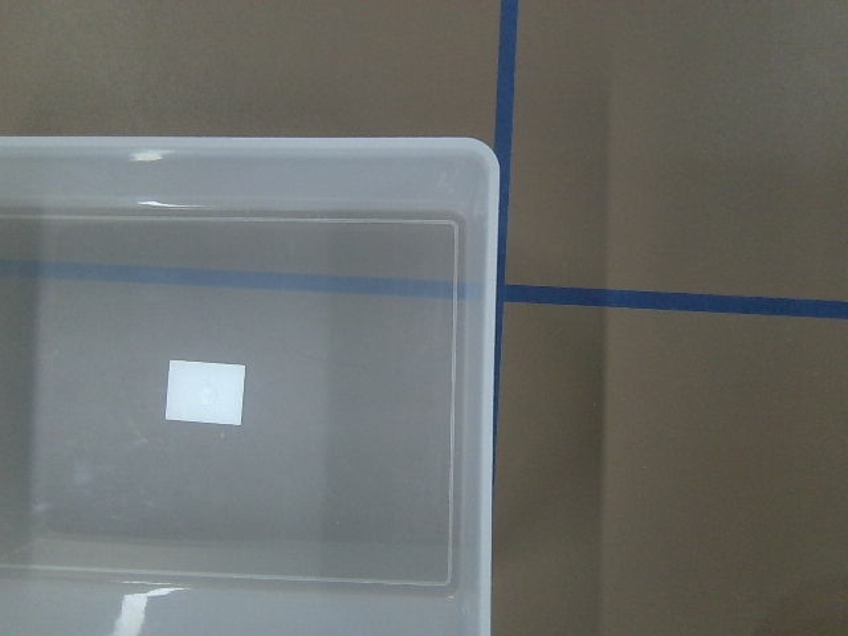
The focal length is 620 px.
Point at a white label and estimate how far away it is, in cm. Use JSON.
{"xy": [204, 390], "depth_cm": 36.0}
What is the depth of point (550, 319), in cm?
35.2
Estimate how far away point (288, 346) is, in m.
0.358
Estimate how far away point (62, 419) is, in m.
0.364
